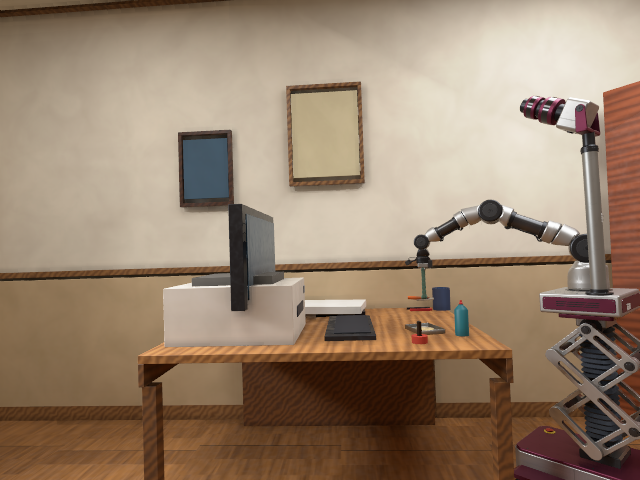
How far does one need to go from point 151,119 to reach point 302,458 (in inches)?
96.90

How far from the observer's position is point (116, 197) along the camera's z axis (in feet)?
9.814

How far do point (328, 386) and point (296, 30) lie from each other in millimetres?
2463

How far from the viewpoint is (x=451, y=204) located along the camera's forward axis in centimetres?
283.3

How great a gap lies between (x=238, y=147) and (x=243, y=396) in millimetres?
1708

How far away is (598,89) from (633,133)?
17.97 inches

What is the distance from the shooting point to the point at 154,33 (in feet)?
9.843

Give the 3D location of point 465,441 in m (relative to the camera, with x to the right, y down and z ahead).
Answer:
(0.853, 1.181, 2.427)

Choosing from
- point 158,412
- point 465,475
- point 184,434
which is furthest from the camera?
point 184,434

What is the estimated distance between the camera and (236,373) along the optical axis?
2872 mm

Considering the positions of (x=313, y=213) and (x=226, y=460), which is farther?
(x=313, y=213)

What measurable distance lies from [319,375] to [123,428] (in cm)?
136.6

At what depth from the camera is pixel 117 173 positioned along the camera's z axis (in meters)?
2.995

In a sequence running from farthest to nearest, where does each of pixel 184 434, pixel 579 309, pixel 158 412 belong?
pixel 184 434 > pixel 158 412 > pixel 579 309

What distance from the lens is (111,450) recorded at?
2.463 metres

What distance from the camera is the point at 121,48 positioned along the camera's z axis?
301.4cm

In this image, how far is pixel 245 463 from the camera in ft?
7.410

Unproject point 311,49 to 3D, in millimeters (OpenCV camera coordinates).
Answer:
(-60, -1344, 2921)

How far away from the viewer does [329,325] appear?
2104mm

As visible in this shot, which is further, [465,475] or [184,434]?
[184,434]

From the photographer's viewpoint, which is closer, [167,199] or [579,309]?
[579,309]

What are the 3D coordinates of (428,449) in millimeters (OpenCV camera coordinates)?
(615, 1187, 2346)

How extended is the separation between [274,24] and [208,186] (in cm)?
124.4
